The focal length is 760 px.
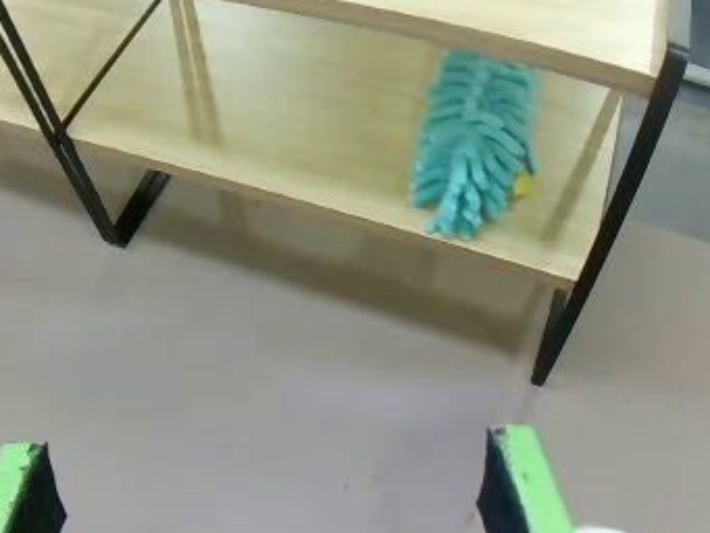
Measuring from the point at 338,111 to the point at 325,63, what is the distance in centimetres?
5.3

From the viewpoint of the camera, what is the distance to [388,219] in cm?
49.3

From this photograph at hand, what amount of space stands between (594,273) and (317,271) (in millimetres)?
265

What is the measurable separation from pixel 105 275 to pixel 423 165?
1.054 ft

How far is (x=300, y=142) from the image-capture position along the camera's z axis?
530mm

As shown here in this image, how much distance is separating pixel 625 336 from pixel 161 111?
415 millimetres

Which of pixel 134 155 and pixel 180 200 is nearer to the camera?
pixel 134 155

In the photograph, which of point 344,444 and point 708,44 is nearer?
point 344,444

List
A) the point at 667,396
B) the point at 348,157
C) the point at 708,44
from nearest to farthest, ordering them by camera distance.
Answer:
the point at 348,157 → the point at 667,396 → the point at 708,44

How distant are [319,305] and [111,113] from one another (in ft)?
0.759

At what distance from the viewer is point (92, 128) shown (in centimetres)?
53.9

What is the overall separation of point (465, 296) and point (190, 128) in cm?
26.4

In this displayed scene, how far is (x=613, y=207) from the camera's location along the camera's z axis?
392 millimetres

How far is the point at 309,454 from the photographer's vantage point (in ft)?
1.851

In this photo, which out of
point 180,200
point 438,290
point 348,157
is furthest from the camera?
point 180,200

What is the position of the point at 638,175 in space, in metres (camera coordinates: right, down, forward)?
(0.143, -0.044, 0.362)

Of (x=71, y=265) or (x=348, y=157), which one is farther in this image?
(x=71, y=265)

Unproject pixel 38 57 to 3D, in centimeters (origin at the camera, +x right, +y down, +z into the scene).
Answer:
(-26.8, -17.9, 58.9)

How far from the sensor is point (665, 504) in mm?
529

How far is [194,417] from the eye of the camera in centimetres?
58.1

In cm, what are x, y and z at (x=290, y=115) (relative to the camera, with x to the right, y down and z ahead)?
(-4.6, -11.0, 54.4)

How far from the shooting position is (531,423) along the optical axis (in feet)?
1.866

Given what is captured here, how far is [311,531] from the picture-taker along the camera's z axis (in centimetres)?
53.2
